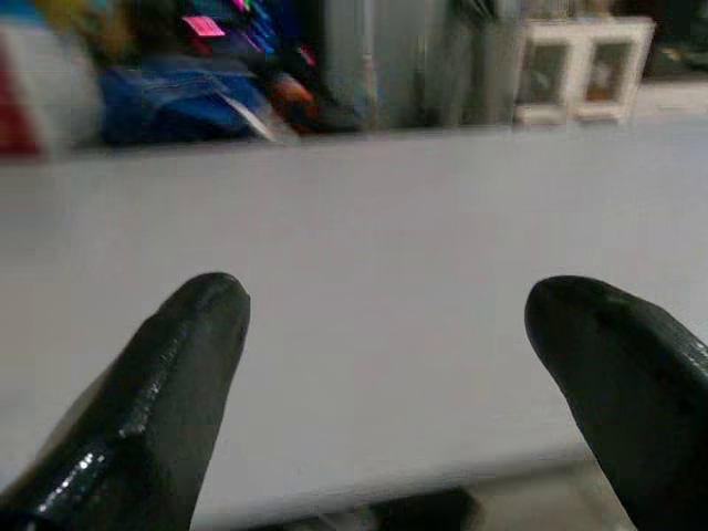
Input: Report the depth value at pixel 160,324.
Output: 73 millimetres.
Input: What's the camera's distance to pixel 704,375?
Output: 64 millimetres.
Input: Please report the distance between the lens and pixel 298,143.
Output: 856 millimetres.
Input: Work out how far pixel 584,331 is from pixel 298,143.
Output: 822 millimetres.
Input: Figure out whether pixel 217,155 or pixel 431,414 is nearer the camera.
Output: Pixel 431,414.
